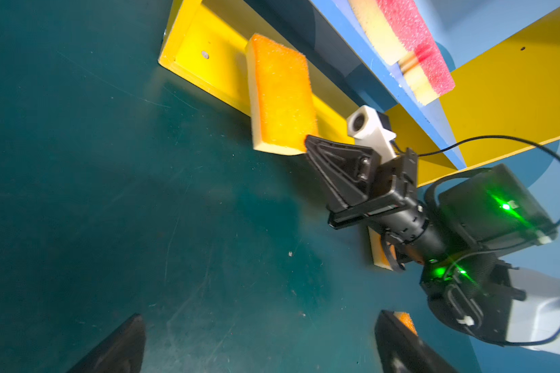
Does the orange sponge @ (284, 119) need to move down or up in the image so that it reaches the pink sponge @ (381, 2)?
up
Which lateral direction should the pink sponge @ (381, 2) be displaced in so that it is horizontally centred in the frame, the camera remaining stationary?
left
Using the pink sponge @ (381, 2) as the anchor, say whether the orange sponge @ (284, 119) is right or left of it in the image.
left
